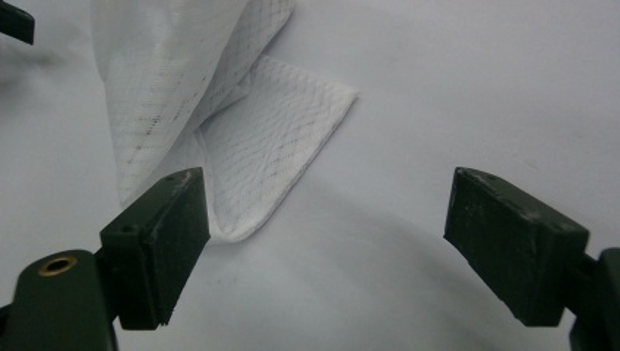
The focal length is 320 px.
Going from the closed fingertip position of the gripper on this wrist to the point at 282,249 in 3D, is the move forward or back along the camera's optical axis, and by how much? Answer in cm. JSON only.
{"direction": "forward", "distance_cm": 2.7}

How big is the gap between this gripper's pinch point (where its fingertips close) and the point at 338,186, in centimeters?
3.7

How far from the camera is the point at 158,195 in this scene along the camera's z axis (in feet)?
0.255

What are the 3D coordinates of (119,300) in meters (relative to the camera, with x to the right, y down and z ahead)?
(-0.039, 0.026, 0.065)

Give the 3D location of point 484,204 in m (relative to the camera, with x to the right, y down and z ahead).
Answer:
(0.045, 0.007, 0.080)

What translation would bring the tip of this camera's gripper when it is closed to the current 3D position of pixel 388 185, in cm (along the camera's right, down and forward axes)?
(2.7, -0.2, 3.1)

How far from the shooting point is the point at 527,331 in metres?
0.103

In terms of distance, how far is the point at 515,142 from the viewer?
0.454ft

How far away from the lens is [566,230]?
0.062m

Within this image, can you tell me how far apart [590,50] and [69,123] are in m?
0.321

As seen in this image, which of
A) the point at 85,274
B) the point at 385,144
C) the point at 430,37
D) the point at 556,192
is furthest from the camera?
the point at 430,37

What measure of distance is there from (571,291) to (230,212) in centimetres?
12.8

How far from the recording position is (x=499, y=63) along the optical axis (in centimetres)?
16.3

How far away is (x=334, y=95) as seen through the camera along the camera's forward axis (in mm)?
176

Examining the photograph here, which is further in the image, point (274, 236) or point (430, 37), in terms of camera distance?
point (430, 37)

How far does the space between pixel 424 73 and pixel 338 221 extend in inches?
3.76

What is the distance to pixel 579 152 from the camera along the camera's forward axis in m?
0.129

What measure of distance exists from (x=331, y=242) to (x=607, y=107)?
0.435 ft

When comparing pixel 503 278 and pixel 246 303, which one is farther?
pixel 246 303

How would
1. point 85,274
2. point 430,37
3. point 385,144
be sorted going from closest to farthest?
point 85,274
point 385,144
point 430,37

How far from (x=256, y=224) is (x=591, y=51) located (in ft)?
0.592

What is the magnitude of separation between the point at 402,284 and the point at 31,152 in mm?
261

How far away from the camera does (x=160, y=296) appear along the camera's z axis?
0.222 feet

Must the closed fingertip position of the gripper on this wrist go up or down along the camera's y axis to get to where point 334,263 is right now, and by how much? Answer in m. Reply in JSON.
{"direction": "down", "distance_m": 0.030}

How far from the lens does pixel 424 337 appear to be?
0.109m

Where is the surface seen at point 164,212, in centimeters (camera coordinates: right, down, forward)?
(-3.3, 0.9, 7.2)

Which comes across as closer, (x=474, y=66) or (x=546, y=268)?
(x=546, y=268)
